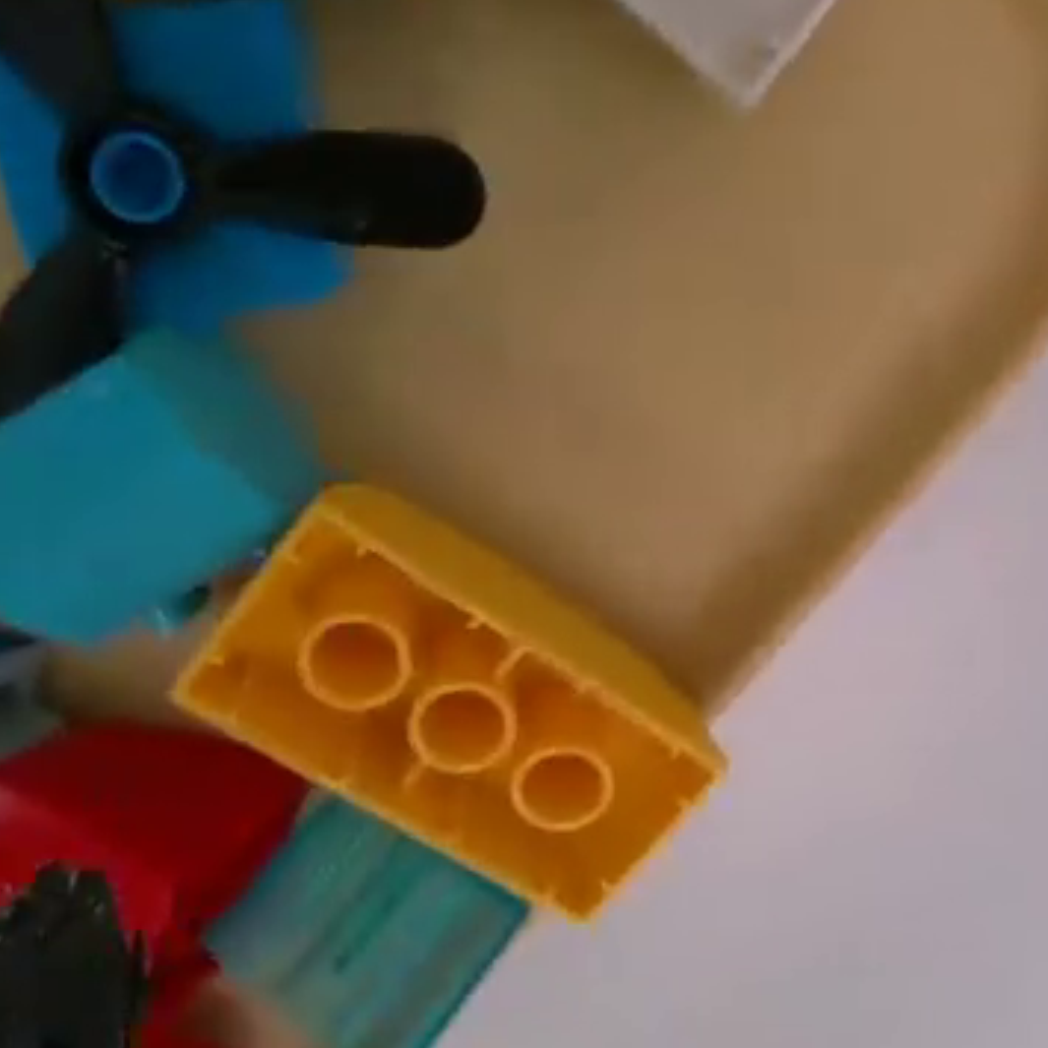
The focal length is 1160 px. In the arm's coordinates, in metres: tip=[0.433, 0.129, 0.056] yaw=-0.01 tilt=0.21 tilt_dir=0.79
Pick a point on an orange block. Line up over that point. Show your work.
Orange block: at (459, 698)
Spot straight below the gripper: (606, 619)
Offset right in the image ~ -0.020 m
Offset up in the image ~ -0.007 m
Image right, in the arm's axes = (cos(yaw), sin(yaw)) = (cos(-0.01), sin(-0.01)) = (1.000, -0.010)
Image up, in the arm's axes = (-sin(yaw), cos(yaw)) = (0.010, 1.000)
Move = offset right * image right + offset up * image up = -0.020 * (1.000, -0.010) + (-0.007) * (0.010, 1.000) = (-0.020, -0.007) m
Goal = tip + move = (0.433, 0.129) + (-0.020, -0.007) = (0.413, 0.122) m
Length of the move = sqrt((-0.020)**2 + (-0.007)**2) = 0.021 m
Lined up already (within 0.02 m)? 0.021 >= 0.02, so no
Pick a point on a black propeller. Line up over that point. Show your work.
Black propeller: at (340, 190)
Spot straight below the gripper: (606, 619)
Offset right in the image ~ -0.028 m
Offset up in the image ~ 0.058 m
Image right, in the arm's axes = (cos(yaw), sin(yaw)) = (cos(-0.01), sin(-0.01)) = (1.000, -0.010)
Image up, in the arm's axes = (-sin(yaw), cos(yaw)) = (0.010, 1.000)
Move = offset right * image right + offset up * image up = -0.028 * (1.000, -0.010) + 0.058 * (0.010, 1.000) = (-0.027, 0.058) m
Goal = tip + move = (0.433, 0.129) + (-0.027, 0.058) = (0.406, 0.187) m
Length of the move = sqrt((-0.027)**2 + 0.058**2) = 0.064 m
Lined up already (within 0.02 m)? 0.064 >= 0.02, so no
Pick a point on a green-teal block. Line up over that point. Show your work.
Green-teal block: at (370, 937)
Spot straight below the gripper: (606, 619)
Offset right in the image ~ -0.034 m
Offset up in the image ~ -0.040 m
Image right, in the arm's axes = (cos(yaw), sin(yaw)) = (cos(-0.01), sin(-0.01)) = (1.000, -0.010)
Image up, in the arm's axes = (-sin(yaw), cos(yaw)) = (0.010, 1.000)
Move = offset right * image right + offset up * image up = -0.034 * (1.000, -0.010) + (-0.040) * (0.010, 1.000) = (-0.034, -0.040) m
Goal = tip + move = (0.433, 0.129) + (-0.034, -0.040) = (0.399, 0.089) m
Length of the move = sqrt((-0.034)**2 + (-0.040)**2) = 0.052 m
Lined up already (within 0.02 m)? 0.052 >= 0.02, so no
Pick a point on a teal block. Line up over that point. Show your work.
Teal block: at (92, 509)
Spot straight below the gripper: (606, 619)
Offset right in the image ~ -0.057 m
Offset up in the image ~ 0.024 m
Image right, in the arm's axes = (cos(yaw), sin(yaw)) = (cos(-0.01), sin(-0.01)) = (1.000, -0.010)
Image up, in the arm's axes = (-sin(yaw), cos(yaw)) = (0.010, 1.000)
Move = offset right * image right + offset up * image up = -0.057 * (1.000, -0.010) + 0.024 * (0.010, 1.000) = (-0.057, 0.025) m
Goal = tip + move = (0.433, 0.129) + (-0.057, 0.025) = (0.376, 0.154) m
Length of the move = sqrt((-0.057)**2 + 0.025**2) = 0.062 m
Lined up already (within 0.02 m)? 0.062 >= 0.02, so no
